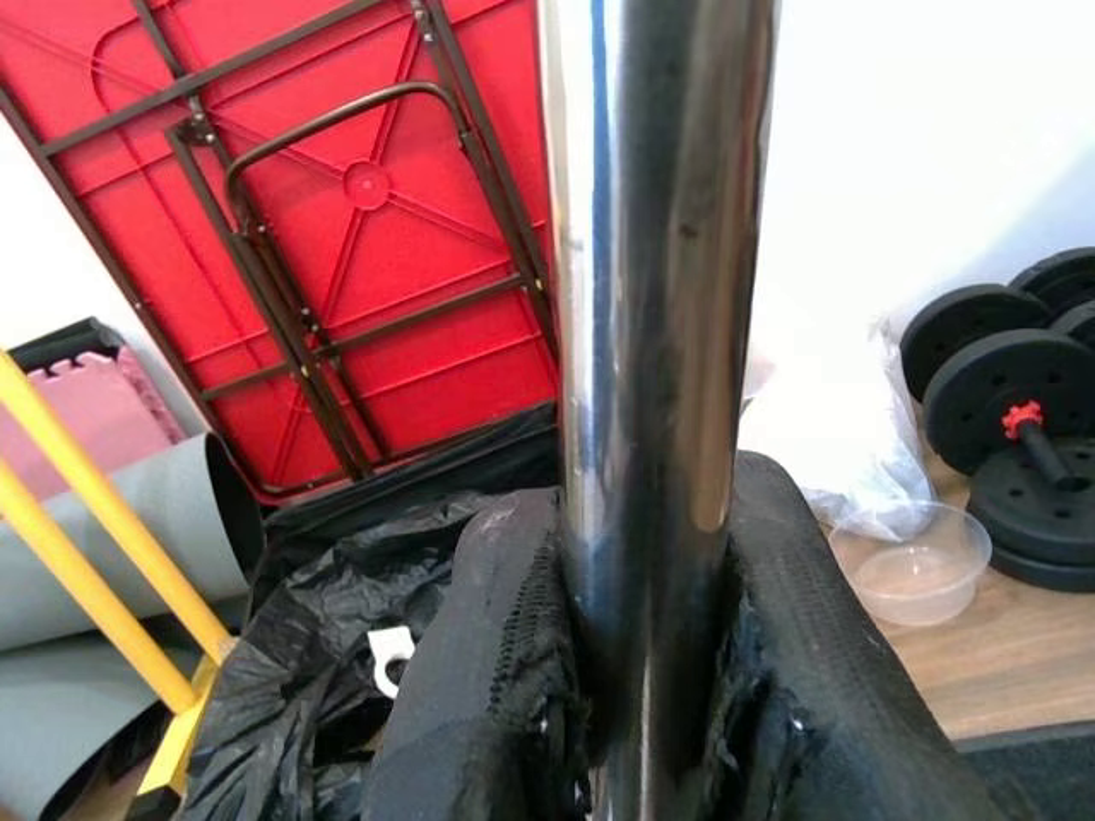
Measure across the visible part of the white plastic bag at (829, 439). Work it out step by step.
True span ≈ 24.1 cm
Opposite edges: (807, 346), (850, 528)
Apparent span = √((850 - 807)² + (528 - 346)²) = 187 px
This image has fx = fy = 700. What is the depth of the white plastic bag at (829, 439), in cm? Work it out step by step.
Distance = focal length · true span / apparent span = 700 · 24.1 / 187 = 90.2 cm
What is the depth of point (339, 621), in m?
0.836
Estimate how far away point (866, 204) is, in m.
1.059
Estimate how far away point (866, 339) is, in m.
0.889
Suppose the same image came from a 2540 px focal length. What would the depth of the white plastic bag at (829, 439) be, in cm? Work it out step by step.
Distance = focal length · true span / apparent span = 2540 · 24.1 / 187 = 327.3 cm
